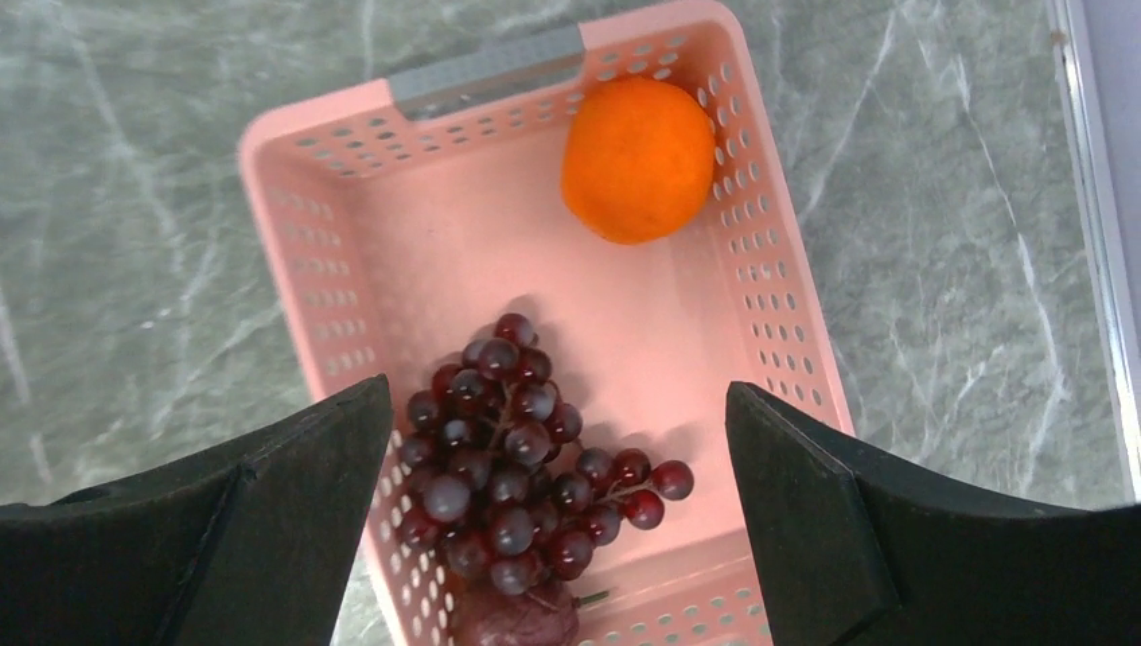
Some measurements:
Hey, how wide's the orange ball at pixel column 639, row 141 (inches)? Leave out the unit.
2.6

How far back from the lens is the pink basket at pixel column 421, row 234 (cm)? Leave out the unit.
31.2

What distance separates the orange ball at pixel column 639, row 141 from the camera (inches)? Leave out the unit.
9.5

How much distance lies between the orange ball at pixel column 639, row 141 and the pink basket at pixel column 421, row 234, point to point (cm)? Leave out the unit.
13.3

